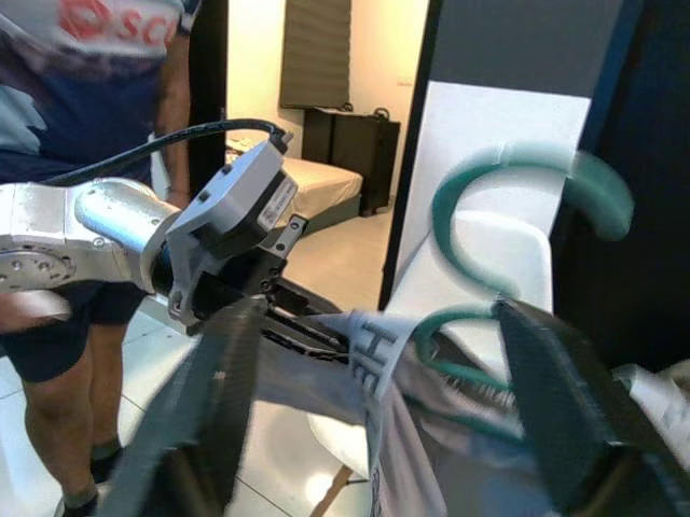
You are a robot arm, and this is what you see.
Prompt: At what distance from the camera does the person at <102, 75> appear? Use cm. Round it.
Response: 67 centimeters.

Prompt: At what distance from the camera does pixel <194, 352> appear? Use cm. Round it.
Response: 8 centimeters.

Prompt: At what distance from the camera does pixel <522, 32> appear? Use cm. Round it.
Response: 87 centimeters.

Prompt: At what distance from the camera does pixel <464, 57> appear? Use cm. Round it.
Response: 93 centimeters.

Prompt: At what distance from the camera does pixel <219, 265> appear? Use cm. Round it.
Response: 25 centimeters.

